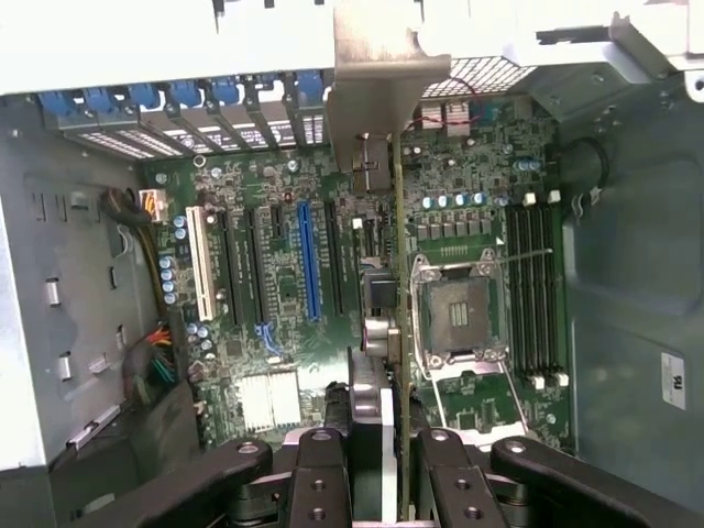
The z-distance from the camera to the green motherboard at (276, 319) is 0.34 m.
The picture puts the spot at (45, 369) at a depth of 0.20 m.
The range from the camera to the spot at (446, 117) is 0.31 m.
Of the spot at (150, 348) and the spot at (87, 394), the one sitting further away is the spot at (150, 348).
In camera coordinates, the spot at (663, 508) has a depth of 0.08 m.
